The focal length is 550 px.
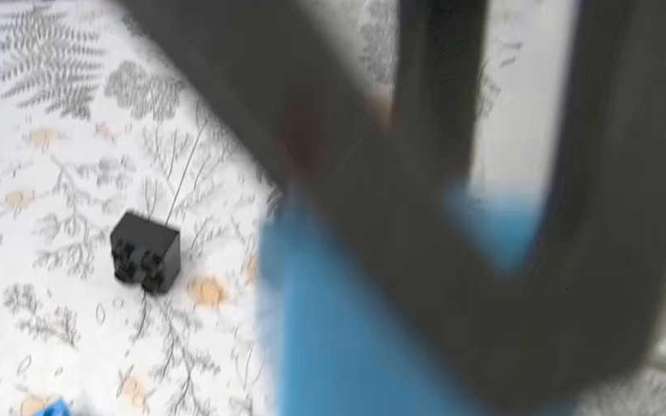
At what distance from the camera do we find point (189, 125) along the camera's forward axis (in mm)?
388

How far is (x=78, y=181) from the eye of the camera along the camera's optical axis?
33.0 cm

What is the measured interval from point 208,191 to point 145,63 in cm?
14.2

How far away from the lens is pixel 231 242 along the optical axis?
1.052ft

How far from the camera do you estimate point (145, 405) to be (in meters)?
0.237

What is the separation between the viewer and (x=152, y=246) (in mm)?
264

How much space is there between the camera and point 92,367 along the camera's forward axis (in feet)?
0.800

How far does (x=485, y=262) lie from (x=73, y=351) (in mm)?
249

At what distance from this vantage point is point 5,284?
0.871 feet

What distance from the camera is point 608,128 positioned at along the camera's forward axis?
0.166 feet

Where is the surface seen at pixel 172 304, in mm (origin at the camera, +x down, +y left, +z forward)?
(47, 85, 280)

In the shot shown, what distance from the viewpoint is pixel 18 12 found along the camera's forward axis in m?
0.448

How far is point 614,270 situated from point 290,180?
0.096 feet

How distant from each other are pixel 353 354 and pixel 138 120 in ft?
1.182

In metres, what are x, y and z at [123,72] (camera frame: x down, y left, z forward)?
(-0.096, 0.160, 0.417)

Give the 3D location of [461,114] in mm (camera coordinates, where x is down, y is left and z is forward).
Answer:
(-12, -18, 92)

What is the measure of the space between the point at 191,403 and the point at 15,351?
3.65 inches
